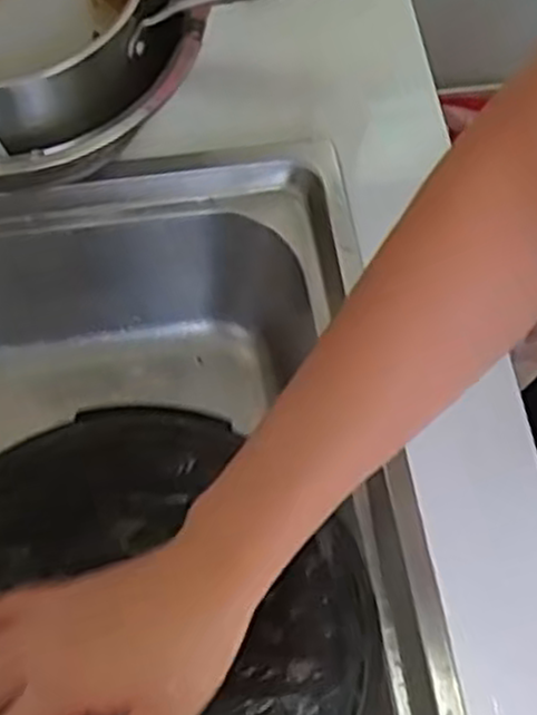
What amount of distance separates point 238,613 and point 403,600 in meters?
0.172

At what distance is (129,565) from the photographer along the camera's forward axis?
0.393 m

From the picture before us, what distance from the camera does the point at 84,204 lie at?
584 mm

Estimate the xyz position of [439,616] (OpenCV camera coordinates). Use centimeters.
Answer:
(9.8, 14.9, 50.4)

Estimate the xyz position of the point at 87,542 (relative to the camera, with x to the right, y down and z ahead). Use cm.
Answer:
(-9.6, 9.8, 45.5)

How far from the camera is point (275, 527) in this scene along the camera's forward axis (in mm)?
363

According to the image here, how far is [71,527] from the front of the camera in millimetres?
457

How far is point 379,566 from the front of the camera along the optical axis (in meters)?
0.509

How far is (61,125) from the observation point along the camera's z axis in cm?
51.8

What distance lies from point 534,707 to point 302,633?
14.5 cm

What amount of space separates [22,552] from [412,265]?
0.249m

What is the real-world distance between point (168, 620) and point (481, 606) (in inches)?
8.89

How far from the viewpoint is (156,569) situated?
37.7 centimetres

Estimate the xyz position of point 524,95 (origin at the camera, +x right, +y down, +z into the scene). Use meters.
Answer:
(0.099, -0.102, 0.333)

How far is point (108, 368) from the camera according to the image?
2.355 feet

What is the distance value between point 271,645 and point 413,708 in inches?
4.18

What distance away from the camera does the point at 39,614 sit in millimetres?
374
